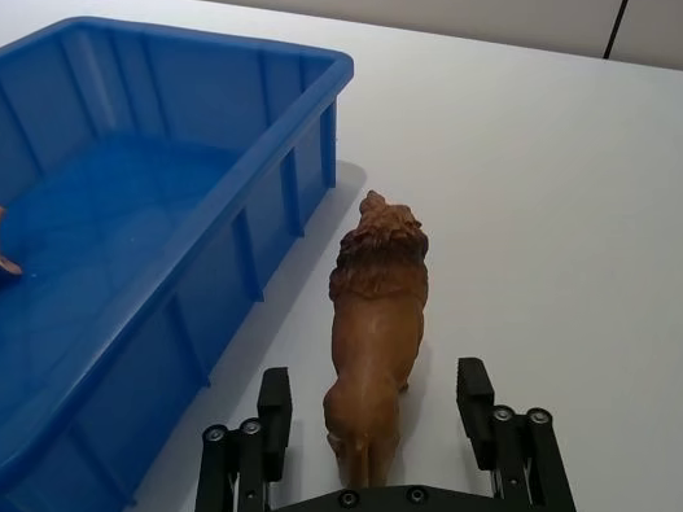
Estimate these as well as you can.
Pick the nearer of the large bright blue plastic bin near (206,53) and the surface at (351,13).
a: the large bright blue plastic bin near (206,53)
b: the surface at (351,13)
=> a
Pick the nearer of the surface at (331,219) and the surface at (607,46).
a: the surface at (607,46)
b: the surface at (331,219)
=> b
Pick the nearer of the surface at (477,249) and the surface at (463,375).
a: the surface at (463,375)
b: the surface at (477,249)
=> a
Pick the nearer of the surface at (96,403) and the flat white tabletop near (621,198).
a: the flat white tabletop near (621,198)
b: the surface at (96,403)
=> b
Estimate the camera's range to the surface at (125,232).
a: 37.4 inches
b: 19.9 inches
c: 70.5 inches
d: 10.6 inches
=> d
